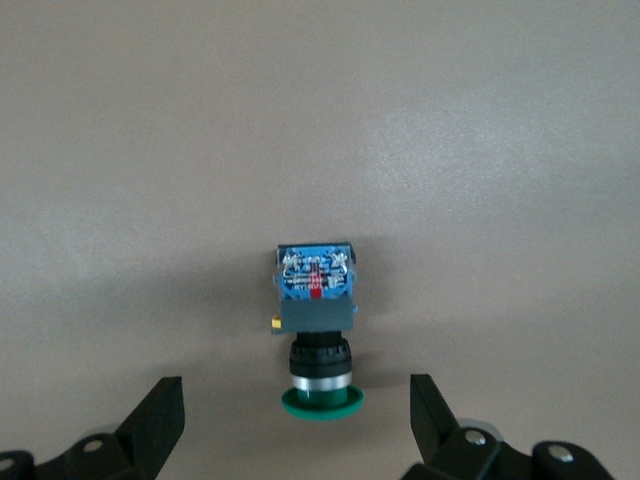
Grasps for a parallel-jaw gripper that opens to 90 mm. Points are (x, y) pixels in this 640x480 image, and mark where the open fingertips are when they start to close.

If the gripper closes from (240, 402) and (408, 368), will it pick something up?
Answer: Yes

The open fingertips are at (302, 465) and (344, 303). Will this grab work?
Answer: No

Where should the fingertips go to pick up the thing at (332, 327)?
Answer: [[251, 327], [376, 318]]

